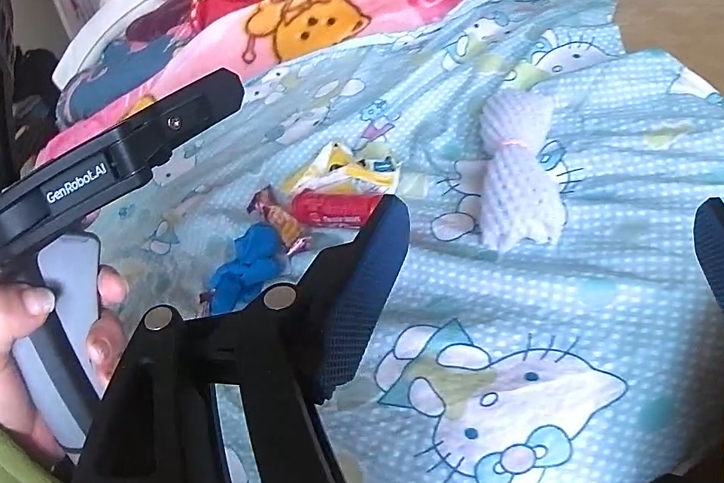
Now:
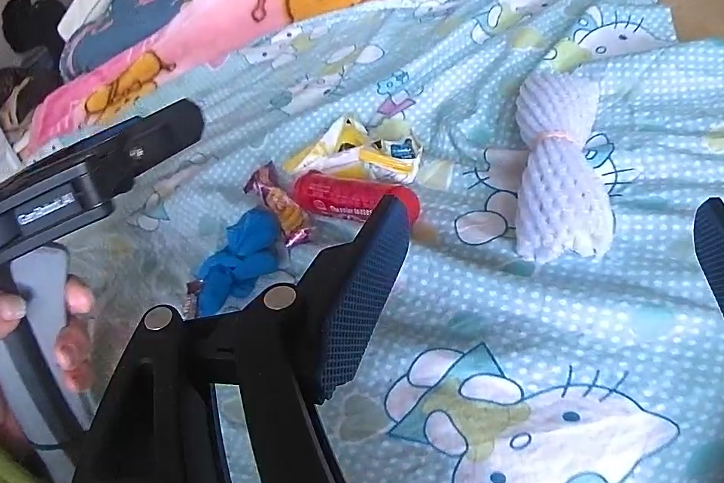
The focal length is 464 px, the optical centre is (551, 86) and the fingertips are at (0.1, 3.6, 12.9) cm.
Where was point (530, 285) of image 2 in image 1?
[492, 268]
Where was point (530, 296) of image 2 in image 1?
[493, 277]
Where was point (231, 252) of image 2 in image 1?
[238, 261]
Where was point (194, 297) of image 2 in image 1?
[207, 304]
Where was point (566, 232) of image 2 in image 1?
[520, 221]
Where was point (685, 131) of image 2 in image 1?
[628, 132]
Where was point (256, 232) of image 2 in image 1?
[260, 243]
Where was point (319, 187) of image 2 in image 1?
[313, 201]
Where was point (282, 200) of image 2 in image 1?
[281, 216]
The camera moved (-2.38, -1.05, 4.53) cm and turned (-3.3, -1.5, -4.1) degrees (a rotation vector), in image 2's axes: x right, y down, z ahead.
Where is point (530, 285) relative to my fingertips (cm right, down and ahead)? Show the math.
In image 1: (492, 268)
Lens distortion: small
Without the rotation = (492, 268) rotated by (3.3, 1.5, 4.1) degrees = (494, 233)
Parallax in y = 233 − 285 = -52 px
Pixels from centre = 233 − 86 = 147 px
Depth = (focal length × move down − pixels from centre × move ahead) ÷ parallax = (464 × (-1.05) − 147 × 4.53) ÷ (-52) = (-487.2 − 665.91) ÷ (-52) = -1153.11 ÷ (-52) = 22.2 cm
Right of the camera ≈ -1.1 cm
Down from the camera ≈ 10.2 cm
From the fingertips = (right, down, depth) − fingertips = (-1.1, 10.2, 22.2) − (0.1, 3.6, 12.9) = (-1.2, 6.6, 9.3) cm
Between the fingers? no
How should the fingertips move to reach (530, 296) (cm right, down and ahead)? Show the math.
In image 1: (493, 277)
Lens distortion: large, but it mostly cancels out here
Without the rotation = (493, 277) rotated by (3.3, 1.5, 4.1) degrees = (494, 242)
Parallax in y = 242 − 296 = -54 px
Pixels from centre = 242 − 86 = 156 px
Depth = (focal length × move down − pixels from centre × move ahead) ÷ parallax = (464 × (-1.05) − 156 × 4.53) ÷ (-54) = (-487.2 − 706.68) ÷ (-54) = -1193.88 ÷ (-54) = 22.1 cm
Right of the camera ≈ -1.1 cm
Down from the camera ≈ 10.8 cm
From the fingertips = (right, down, depth) − fingertips = (-1.1, 10.8, 22.1) − (0.1, 3.6, 12.9) = (-1.2, 7.2, 9.2) cm
Between the fingers? no
